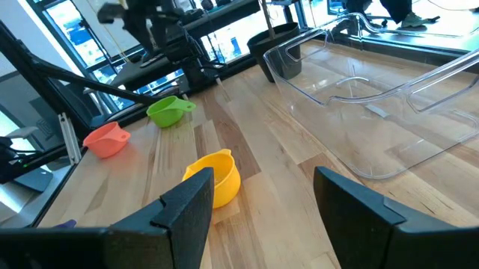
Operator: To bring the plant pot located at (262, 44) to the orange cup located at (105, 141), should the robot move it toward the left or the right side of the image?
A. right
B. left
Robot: B.
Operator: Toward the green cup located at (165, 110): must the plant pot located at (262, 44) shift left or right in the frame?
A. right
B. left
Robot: B.
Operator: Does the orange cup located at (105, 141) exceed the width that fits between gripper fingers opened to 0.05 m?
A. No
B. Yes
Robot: B.
